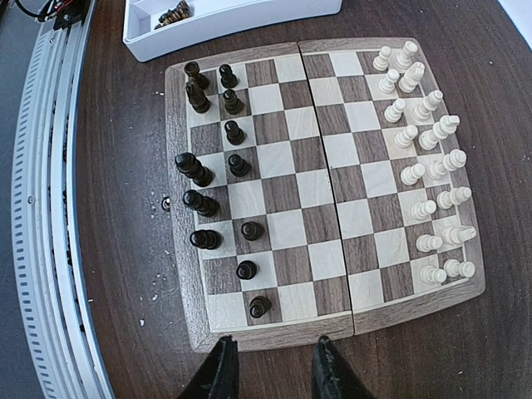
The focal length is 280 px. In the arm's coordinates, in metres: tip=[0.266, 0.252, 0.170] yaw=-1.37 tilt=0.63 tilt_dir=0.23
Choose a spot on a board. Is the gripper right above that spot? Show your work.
Board: pixel (337, 257)
Where the gripper would land: (277, 298)
Error right in the image ≈ 0.050 m
Error up in the image ≈ 0.033 m
Image right, in the arm's axes = (cos(yaw), sin(yaw)) = (cos(-1.37), sin(-1.37)) = (0.199, -0.980)
Image up, in the arm's axes = (-sin(yaw), cos(yaw)) = (0.980, 0.199)
Move = error right × image right + error up × image up = 0.050 × (0.199, -0.980) + 0.033 × (0.980, 0.199) = (0.042, -0.042) m
New position = tip + move = (0.266, 0.252) + (0.042, -0.042) = (0.308, 0.210) m
Length of the move = √(0.042² + (-0.042)²) = 0.059 m
Lined up (within 0.02 m)? 0.059 ≥ 0.02, so no
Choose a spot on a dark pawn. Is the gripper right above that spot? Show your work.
Dark pawn: pixel (189, 165)
Where the gripper would land: (277, 298)
Error right in the image ≈ -0.061 m
Error up in the image ≈ 0.098 m
Image right, in the arm's axes = (cos(yaw), sin(yaw)) = (cos(-1.37), sin(-1.37)) = (0.199, -0.980)
Image up, in the arm's axes = (-sin(yaw), cos(yaw)) = (0.980, 0.199)
Move = error right × image right + error up × image up = -0.061 × (0.199, -0.980) + 0.098 × (0.980, 0.199) = (0.084, 0.079) m
New position = tip + move = (0.266, 0.252) + (0.084, 0.079) = (0.350, 0.331) m
Length of the move = √(0.084² + 0.079²) = 0.115 m
Lined up (within 0.02 m)? 0.115 ≥ 0.02, so no
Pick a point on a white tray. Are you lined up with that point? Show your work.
White tray: pixel (214, 18)
Where the gripper would land: (277, 298)
Error right in the image ≈ -0.063 m
Error up in the image ≈ 0.286 m
Image right, in the arm's axes = (cos(yaw), sin(yaw)) = (cos(-1.37), sin(-1.37)) = (0.199, -0.980)
Image up, in the arm's axes = (-sin(yaw), cos(yaw)) = (0.980, 0.199)
Move = error right × image right + error up × image up = -0.063 × (0.199, -0.980) + 0.286 × (0.980, 0.199) = (0.268, 0.119) m
New position = tip + move = (0.266, 0.252) + (0.268, 0.119) = (0.534, 0.371) m
Length of the move = √(0.268² + 0.119²) = 0.293 m
Lined up (within 0.02 m)? 0.293 ≥ 0.02, so no
